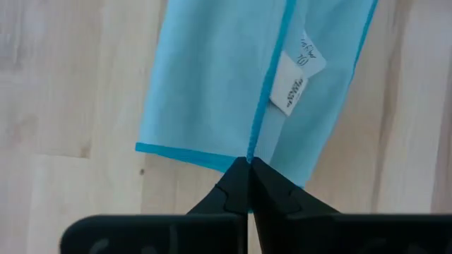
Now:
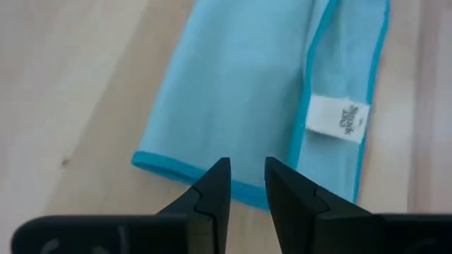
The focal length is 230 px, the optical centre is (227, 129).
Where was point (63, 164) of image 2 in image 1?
[142, 172]
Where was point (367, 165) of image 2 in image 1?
[391, 118]
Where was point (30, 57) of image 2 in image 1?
[94, 103]
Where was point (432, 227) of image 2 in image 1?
on the gripper
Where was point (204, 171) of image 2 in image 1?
[238, 157]
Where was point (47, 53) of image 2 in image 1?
[103, 97]
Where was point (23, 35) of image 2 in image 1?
[84, 88]
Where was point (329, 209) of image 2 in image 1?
on the gripper
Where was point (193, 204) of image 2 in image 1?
on the gripper
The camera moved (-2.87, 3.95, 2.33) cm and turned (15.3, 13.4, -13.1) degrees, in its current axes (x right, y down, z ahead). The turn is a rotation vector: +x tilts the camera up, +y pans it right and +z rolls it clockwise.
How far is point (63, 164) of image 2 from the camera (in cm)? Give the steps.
In image 1: (142, 172)
Lens distortion: small
Corrected for the turn = (142, 172) rotated by (-15.3, -13.4, 13.1) degrees = (45, 218)
Disparity in y = 218 - 164 = 54 px
Pixels from centre = 218 - 129 = 89 px
Depth = (focal length * move down - pixels from centre * move ahead) / disparity = (230 * 3.95 - 89 * 2.33) / 54 = (908.5 - 207.37) / 54 = 701.13 / 54 = 13.0 cm
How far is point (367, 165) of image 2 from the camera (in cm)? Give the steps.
In image 1: (391, 118)
Lens distortion: small
Corrected for the turn = (391, 118) rotated by (-15.3, -13.4, 13.1) degrees = (317, 207)
Disparity in x = 317 - 367 = -50 px
Pixels from centre = 317 - 227 = 90 px
Depth = (focal length * move right - pixels from centre * move ahead) / disparity = (230 * (-2.87) - 90 * 2.33) / (-50) = (-660.1 - 209.7) / (-50) = -869.8 / (-50) = 17.4 cm
